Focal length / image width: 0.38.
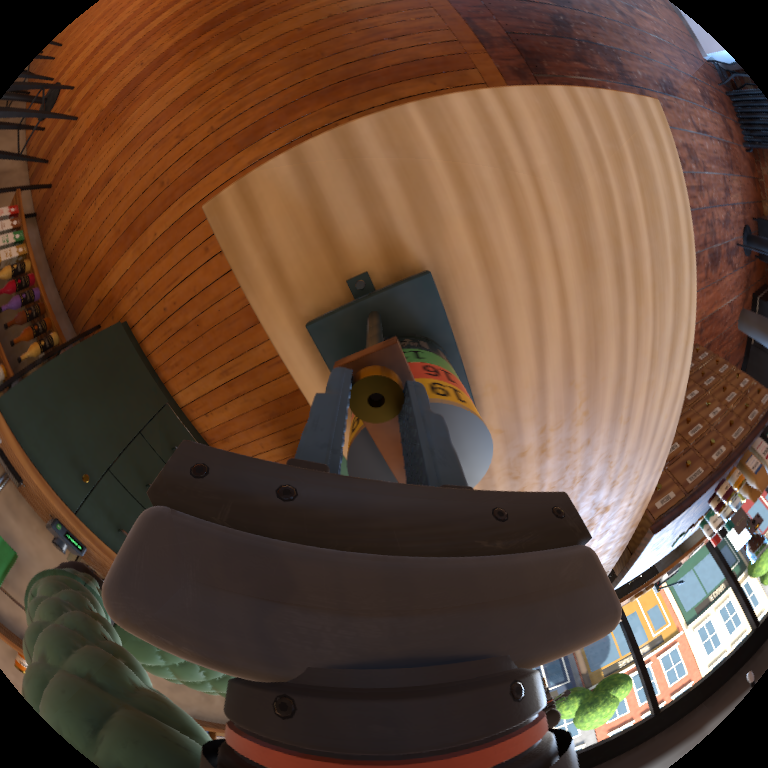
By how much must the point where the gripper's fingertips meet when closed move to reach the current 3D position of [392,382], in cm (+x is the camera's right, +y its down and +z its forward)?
(0.8, -0.4, -1.4)

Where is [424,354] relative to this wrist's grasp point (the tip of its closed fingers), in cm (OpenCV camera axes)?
(4.0, -3.0, 10.1)

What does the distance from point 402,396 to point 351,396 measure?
0.083ft

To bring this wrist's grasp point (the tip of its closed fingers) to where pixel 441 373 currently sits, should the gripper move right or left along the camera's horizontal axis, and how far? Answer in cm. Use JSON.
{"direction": "right", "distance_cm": 5.0}

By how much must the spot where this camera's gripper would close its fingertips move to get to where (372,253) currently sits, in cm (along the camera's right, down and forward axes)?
(-0.7, -13.4, 11.5)

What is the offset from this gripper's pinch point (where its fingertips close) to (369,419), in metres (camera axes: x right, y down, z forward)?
(-0.003, 0.015, -0.005)

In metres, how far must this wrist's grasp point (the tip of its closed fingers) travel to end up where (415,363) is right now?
0.090

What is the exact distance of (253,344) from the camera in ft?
3.883

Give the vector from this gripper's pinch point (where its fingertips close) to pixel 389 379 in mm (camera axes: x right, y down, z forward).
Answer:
(7, -6, -15)

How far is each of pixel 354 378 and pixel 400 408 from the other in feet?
0.091

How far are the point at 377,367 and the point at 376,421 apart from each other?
0.028 meters

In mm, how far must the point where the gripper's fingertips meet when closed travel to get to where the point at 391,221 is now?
192

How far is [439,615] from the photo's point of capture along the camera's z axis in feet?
0.122

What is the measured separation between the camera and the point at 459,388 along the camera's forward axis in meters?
0.217

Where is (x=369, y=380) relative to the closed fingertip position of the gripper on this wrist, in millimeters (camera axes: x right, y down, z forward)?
(-3, -5, -15)

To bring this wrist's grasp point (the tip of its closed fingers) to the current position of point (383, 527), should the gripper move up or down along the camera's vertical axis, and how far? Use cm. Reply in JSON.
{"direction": "down", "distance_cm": 2.6}

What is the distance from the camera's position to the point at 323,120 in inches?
29.80

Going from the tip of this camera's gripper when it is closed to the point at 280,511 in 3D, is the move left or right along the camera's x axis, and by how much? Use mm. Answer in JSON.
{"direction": "left", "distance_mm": 16}

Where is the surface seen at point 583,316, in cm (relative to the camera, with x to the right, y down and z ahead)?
(25.6, -8.7, 30.2)

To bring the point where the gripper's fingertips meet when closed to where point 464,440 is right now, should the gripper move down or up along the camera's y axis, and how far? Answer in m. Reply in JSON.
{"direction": "down", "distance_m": 0.036}
